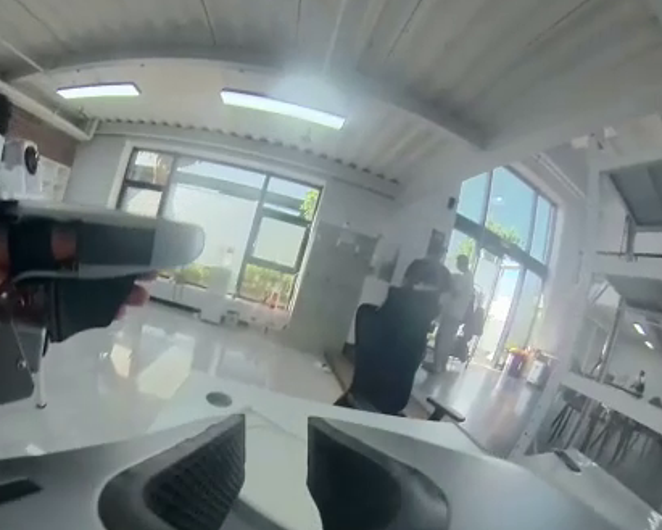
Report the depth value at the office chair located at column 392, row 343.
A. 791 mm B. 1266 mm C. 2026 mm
B
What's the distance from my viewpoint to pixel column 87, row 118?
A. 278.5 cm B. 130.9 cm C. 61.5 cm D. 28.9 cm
A
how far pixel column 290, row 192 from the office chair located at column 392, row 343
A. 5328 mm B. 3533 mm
B
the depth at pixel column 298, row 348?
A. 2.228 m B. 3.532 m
B
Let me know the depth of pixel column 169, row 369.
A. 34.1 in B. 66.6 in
B
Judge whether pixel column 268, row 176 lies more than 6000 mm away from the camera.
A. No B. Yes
A
